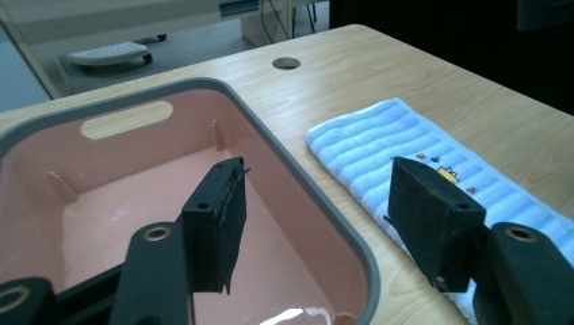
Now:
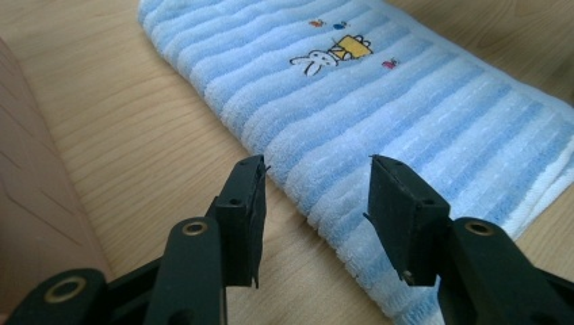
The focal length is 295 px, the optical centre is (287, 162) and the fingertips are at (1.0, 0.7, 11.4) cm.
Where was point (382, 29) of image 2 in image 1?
[463, 165]
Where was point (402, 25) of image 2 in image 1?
[476, 163]
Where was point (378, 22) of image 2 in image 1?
[460, 160]
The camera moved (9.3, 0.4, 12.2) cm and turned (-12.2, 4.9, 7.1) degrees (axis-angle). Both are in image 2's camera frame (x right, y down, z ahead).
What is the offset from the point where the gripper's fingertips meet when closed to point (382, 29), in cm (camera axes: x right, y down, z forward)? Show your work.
In image 1: (463, 165)
Lens distortion: small
Without the rotation = (463, 165) rotated by (12.2, -4.9, -7.1) degrees = (430, 83)
Disparity in y = 83 - 29 = 54 px
Pixels from centre = 83 - 162 = -79 px
Depth = (focal length * move down - pixels from centre * move ahead) / disparity = (295 * 0.4 - (-79) * 12.2) / 54 = (118 - (-963.8)) / 54 = 1081.8 / 54 = 20.0 cm
Right of the camera = (x - centre x) * depth / focal length = (382 - 287) * 20.0 / 295 = 6.4 cm
Down from the camera = (y - centre y) * depth / focal length = (29 - 162) * 20.0 / 295 = -9.0 cm
Offset = (right, down, depth) - fingertips = (6.4, -9.0, 20.0) - (1.0, 0.7, 11.4) = (5.4, -9.7, 8.6) cm
Is that point where the fingertips would close? no
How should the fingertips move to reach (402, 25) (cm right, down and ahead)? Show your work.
In image 1: (476, 163)
Lens distortion: small
Without the rotation = (476, 163) rotated by (12.2, -4.9, -7.1) degrees = (442, 79)
Disparity in y = 79 - 25 = 54 px
Pixels from centre = 79 - 162 = -83 px
Depth = (focal length * move down - pixels from centre * move ahead) / disparity = (295 * 0.4 - (-83) * 12.2) / 54 = (118 - (-1012.6)) / 54 = 1130.6 / 54 = 20.9 cm
Right of the camera ≈ 8.3 cm
Down from the camera ≈ -9.9 cm
Offset = (right, down, depth) - fingertips = (8.3, -9.9, 20.9) - (1.0, 0.7, 11.4) = (7.3, -10.6, 9.5) cm
Is that point where the fingertips would close? no
